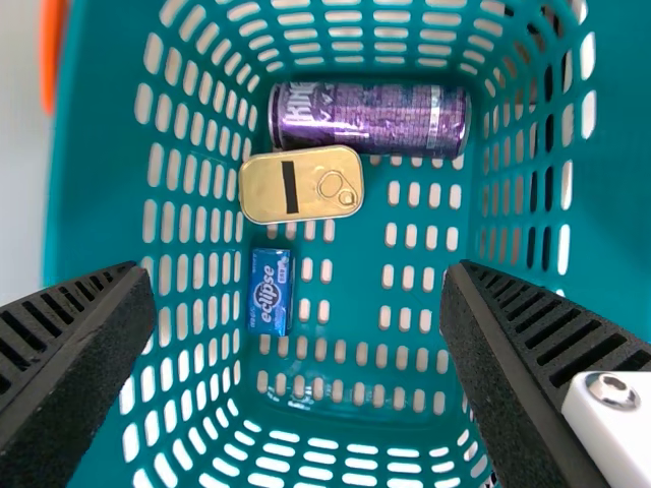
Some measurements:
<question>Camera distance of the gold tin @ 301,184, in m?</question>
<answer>Around 0.318 metres.</answer>
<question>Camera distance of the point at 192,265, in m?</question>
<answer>Around 0.280 metres.</answer>
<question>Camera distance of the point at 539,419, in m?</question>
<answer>Around 0.065 metres.</answer>
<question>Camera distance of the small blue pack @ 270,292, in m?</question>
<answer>Around 0.348 metres.</answer>
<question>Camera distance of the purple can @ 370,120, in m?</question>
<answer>Around 0.303 metres.</answer>
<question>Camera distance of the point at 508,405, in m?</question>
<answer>Around 0.074 metres.</answer>
